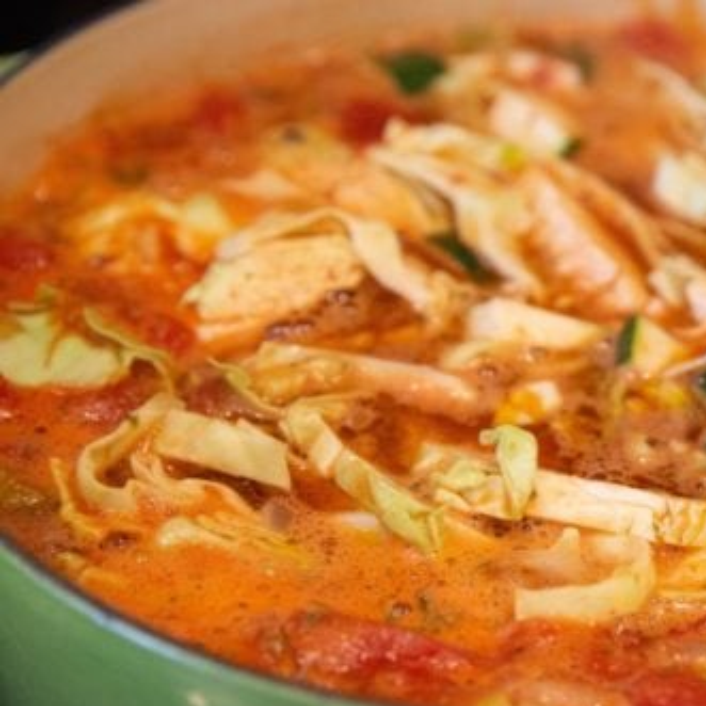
Give the depth of the diced tomato at column 370, row 649 relative to the camera. I need it in cm. Digits only.

46.2

